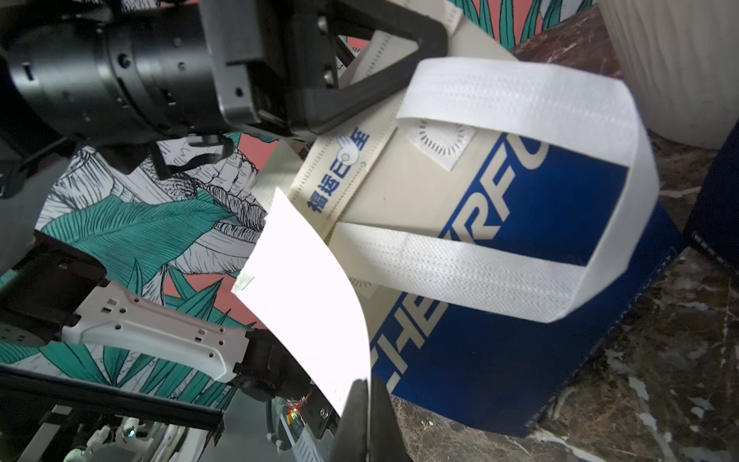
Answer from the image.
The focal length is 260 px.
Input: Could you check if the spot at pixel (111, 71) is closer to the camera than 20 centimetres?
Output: Yep.
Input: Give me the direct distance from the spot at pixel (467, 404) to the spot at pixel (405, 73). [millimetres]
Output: Looks like 207 millimetres.
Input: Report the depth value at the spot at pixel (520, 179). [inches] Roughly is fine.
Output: 6 inches, roughly.
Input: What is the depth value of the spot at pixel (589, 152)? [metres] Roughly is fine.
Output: 0.11 metres, roughly.
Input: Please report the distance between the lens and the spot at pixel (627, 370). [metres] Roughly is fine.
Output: Roughly 0.21 metres.
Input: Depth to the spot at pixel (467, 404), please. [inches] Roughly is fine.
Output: I'd estimate 7 inches.
